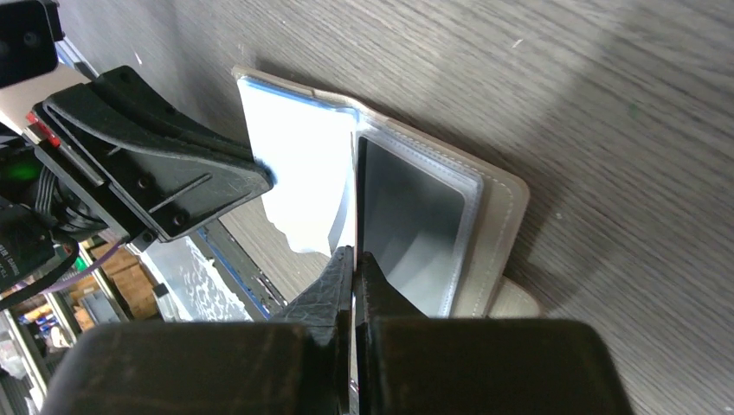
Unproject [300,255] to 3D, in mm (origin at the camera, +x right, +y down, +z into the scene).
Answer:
(-43, 30, 263)

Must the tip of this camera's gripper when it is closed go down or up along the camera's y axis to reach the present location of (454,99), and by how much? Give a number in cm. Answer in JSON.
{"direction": "up", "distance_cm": 5.5}

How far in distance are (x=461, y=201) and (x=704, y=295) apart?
0.07 meters

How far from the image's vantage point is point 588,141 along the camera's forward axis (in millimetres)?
100

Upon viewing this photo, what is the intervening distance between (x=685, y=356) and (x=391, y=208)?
4.08 inches

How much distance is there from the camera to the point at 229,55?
21.3 centimetres

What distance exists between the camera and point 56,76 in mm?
219

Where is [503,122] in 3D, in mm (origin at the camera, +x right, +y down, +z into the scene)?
(43, -28, 114)

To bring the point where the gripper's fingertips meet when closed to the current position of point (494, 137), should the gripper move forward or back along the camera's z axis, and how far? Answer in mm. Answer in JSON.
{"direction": "back", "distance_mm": 30}

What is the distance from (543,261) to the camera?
0.413ft

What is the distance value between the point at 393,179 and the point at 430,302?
0.184 feet

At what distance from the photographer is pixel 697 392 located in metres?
0.11

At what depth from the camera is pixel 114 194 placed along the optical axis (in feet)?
0.73

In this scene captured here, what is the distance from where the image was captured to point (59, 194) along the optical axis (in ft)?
0.79

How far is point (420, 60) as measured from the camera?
12.6 cm

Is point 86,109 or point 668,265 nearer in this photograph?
point 668,265

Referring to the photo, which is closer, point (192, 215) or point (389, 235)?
point (389, 235)

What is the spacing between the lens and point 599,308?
4.67 inches

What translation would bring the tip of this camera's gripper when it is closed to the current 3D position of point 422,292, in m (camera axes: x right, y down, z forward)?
(0.029, 0.017, 0.014)

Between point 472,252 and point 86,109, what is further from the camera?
point 86,109

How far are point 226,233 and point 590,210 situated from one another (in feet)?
1.05

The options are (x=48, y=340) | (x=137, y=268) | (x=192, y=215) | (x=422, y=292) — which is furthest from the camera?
(x=137, y=268)

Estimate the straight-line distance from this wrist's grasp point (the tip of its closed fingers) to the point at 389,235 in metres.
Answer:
0.02

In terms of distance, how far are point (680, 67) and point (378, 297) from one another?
85mm

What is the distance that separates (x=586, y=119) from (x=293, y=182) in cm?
13.9

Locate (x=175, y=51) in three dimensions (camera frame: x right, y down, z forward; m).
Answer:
(-0.133, -0.114, 0.264)

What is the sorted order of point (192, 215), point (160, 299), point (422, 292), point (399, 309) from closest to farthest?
point (399, 309) → point (422, 292) → point (192, 215) → point (160, 299)
